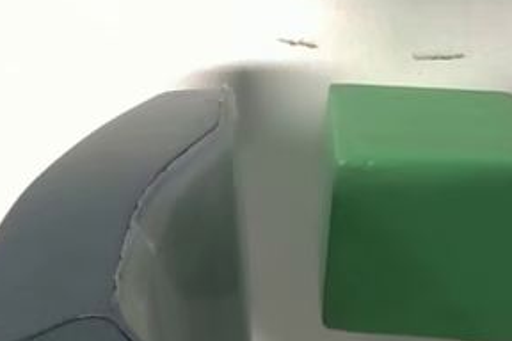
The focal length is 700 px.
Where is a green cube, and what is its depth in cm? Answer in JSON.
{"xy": [443, 174], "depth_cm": 11.5}
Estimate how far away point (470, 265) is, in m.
0.121
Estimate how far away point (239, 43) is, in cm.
14.9
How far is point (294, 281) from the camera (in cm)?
17.3
